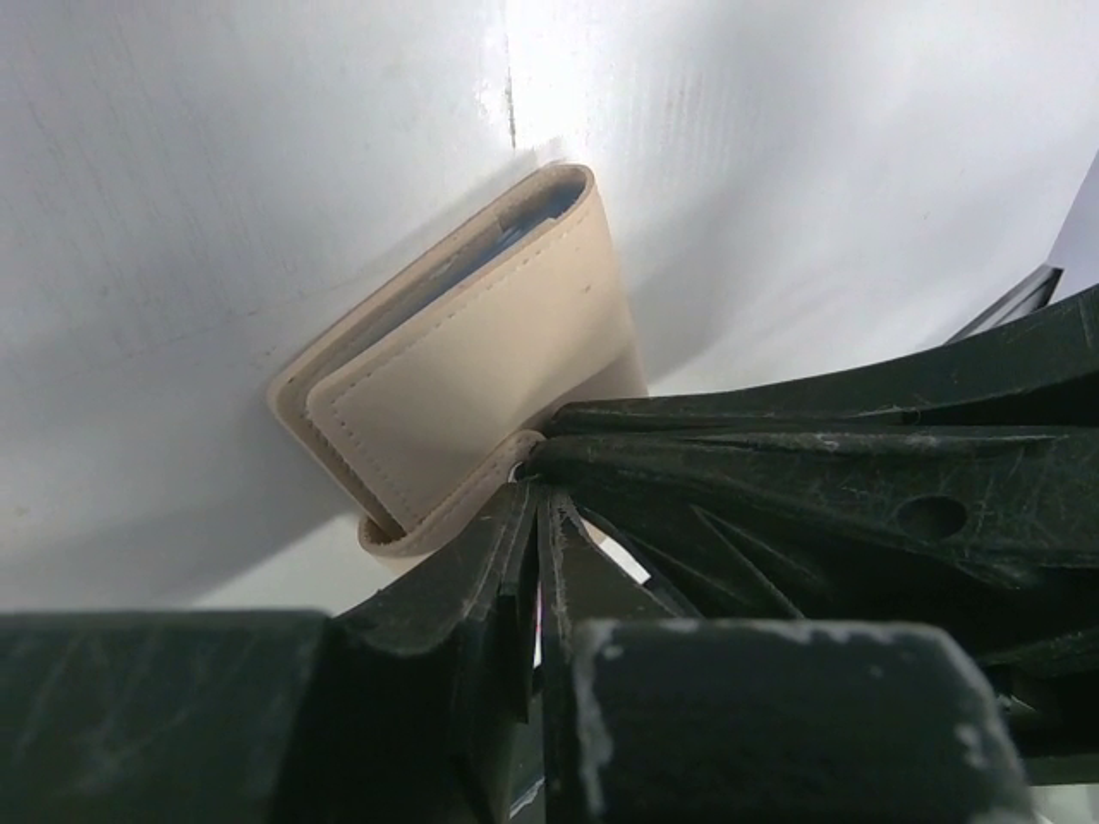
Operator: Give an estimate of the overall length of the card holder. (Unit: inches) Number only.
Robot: 2.9
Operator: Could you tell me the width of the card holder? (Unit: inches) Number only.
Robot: 1.9
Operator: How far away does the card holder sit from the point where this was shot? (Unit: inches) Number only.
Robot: 5.1
